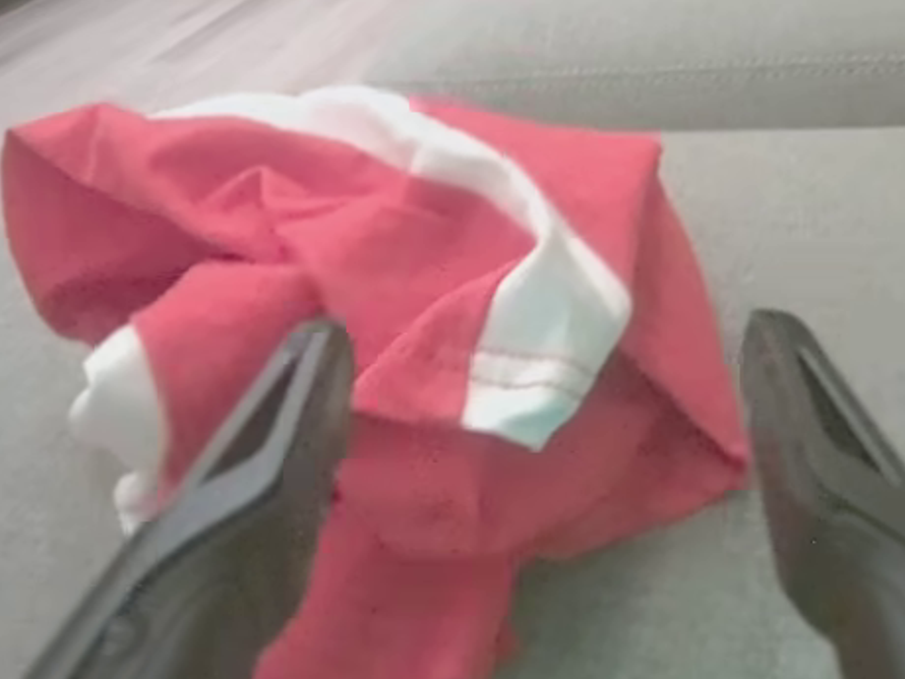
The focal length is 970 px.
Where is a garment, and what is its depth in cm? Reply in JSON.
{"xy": [461, 227], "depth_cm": 18.8}
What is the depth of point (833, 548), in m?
0.079
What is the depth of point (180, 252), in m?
0.248
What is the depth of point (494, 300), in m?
0.170
